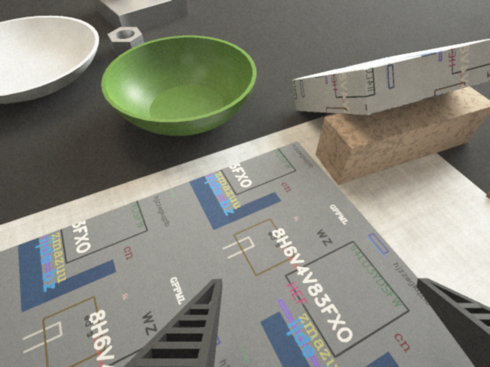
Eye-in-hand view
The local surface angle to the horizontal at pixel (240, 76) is 58°.
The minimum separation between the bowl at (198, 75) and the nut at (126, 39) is 5.6 cm.
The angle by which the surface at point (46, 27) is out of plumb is 40°.
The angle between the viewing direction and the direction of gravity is 39°.
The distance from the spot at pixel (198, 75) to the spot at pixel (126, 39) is 9.8 cm.
